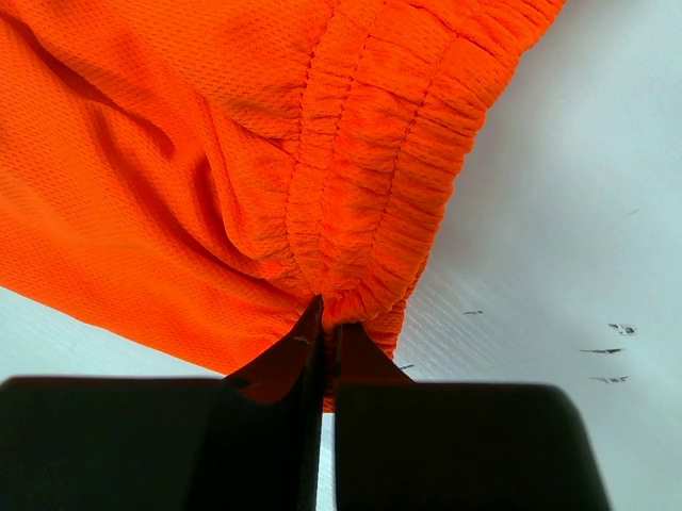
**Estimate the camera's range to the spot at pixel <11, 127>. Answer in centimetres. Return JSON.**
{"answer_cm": 13.1}

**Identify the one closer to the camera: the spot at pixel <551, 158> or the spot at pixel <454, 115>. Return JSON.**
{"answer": "spot at pixel <454, 115>"}

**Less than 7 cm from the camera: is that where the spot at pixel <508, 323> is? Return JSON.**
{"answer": false}

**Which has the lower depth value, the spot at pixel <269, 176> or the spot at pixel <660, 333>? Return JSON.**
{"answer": "spot at pixel <269, 176>"}

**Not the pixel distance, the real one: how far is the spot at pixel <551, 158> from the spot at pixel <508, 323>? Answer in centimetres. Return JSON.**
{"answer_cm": 6.4}

